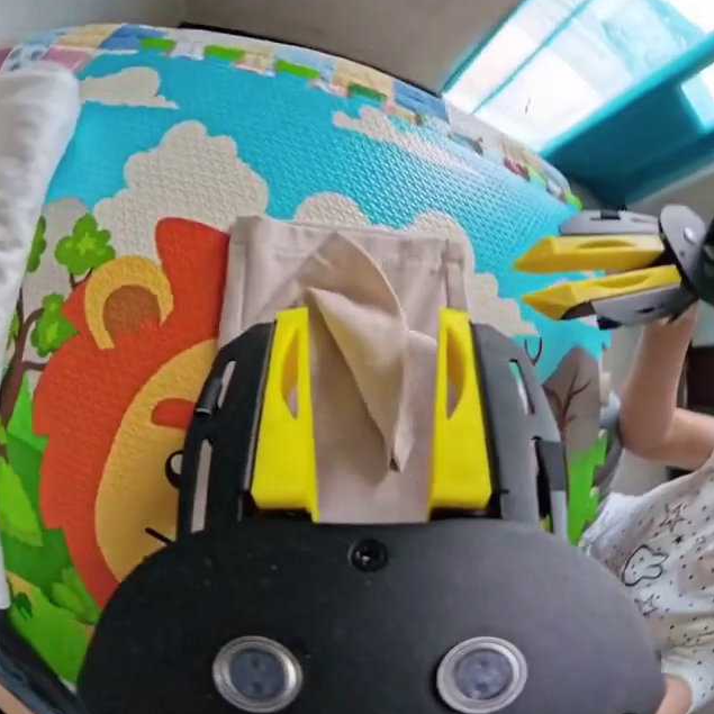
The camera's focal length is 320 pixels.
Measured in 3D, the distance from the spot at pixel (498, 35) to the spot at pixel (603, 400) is 46.7 inches.
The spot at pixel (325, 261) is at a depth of 8.0 inches.
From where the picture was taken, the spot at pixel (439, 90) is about 36.1 inches away.
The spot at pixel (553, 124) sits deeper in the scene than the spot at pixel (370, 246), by 31.9 inches.
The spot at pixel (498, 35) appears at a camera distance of 24.9 inches.
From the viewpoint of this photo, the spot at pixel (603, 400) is 12.5 inches away.
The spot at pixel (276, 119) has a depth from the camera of 8.2 inches.
